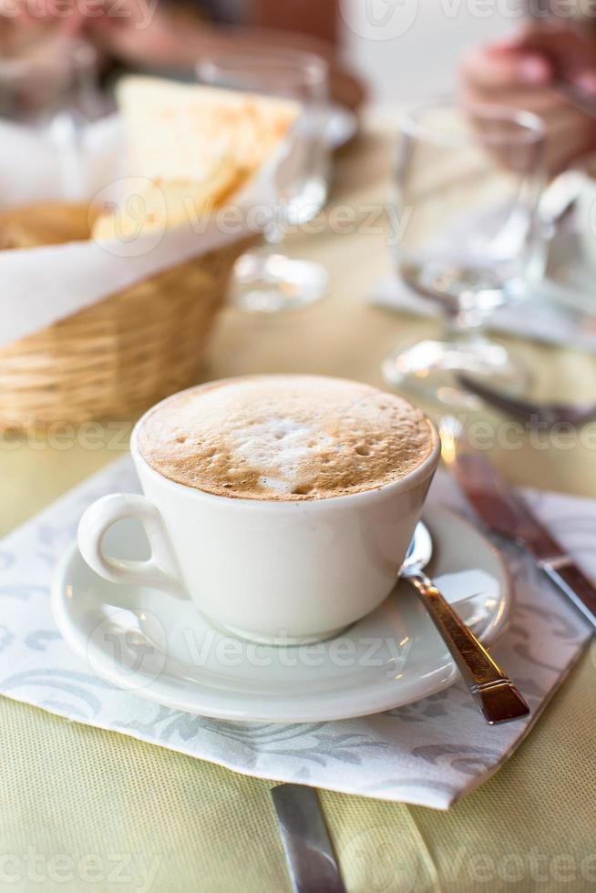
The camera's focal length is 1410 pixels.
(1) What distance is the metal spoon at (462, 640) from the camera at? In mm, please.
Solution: 432 mm
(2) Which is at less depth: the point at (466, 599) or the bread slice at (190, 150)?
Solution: the point at (466, 599)
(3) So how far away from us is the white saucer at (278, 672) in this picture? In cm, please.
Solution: 43 cm
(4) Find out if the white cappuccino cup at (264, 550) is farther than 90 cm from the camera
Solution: no
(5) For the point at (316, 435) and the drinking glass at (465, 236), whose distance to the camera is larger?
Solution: the drinking glass at (465, 236)
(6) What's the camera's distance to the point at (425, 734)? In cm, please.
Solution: 43 cm
